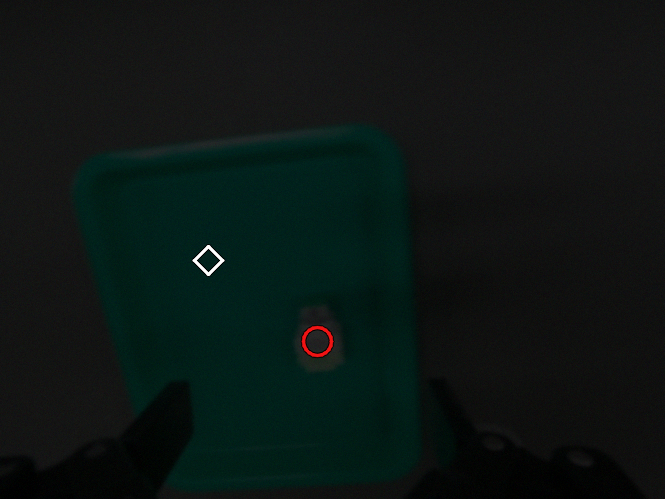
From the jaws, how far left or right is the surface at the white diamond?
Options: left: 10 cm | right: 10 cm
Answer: left: 10 cm
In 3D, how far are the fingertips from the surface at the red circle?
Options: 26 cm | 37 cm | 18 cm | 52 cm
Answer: 18 cm
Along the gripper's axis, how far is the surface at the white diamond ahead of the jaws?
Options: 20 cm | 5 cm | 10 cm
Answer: 20 cm
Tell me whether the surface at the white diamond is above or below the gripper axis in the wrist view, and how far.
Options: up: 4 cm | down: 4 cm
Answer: up: 4 cm
